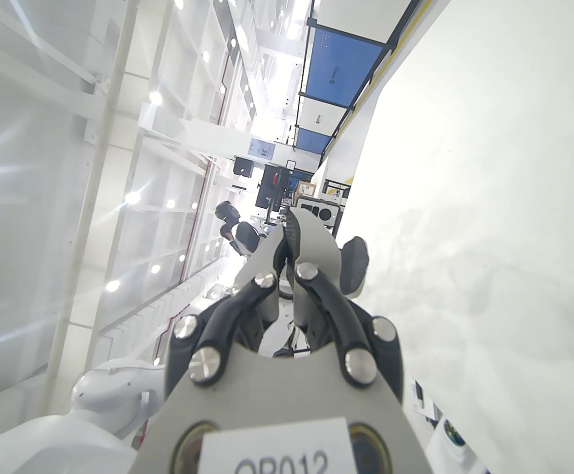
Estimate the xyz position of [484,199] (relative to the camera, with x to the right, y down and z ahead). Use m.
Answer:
(0.192, -0.026, 0.201)

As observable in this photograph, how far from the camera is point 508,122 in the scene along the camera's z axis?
197 millimetres

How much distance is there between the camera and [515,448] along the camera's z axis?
5.02 inches

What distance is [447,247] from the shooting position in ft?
0.747

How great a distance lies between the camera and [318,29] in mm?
2440

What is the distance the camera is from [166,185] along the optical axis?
4.605 meters

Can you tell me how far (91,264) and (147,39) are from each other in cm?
392.4

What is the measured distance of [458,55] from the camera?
0.950ft

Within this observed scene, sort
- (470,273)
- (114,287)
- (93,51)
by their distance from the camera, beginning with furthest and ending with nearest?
(114,287)
(93,51)
(470,273)

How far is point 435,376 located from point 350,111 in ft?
14.022

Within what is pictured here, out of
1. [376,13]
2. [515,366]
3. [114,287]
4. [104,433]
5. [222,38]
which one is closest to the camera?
[515,366]

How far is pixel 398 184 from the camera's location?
1.201 ft

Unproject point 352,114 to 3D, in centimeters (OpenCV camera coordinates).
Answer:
(112.1, -199.5, 361.9)

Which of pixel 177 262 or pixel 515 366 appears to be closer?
pixel 515 366

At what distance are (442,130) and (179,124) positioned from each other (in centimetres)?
499.4

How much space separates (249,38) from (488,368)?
6841 mm

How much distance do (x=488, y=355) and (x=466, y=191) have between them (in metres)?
0.159

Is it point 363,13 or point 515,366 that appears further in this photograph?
point 363,13

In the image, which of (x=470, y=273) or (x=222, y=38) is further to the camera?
(x=222, y=38)

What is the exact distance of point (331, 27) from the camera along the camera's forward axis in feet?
7.855

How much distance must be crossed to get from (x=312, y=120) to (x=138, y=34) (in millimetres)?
3336

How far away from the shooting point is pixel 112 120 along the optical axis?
10.829 ft

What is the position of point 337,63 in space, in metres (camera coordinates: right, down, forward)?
(0.657, -2.276, 2.844)
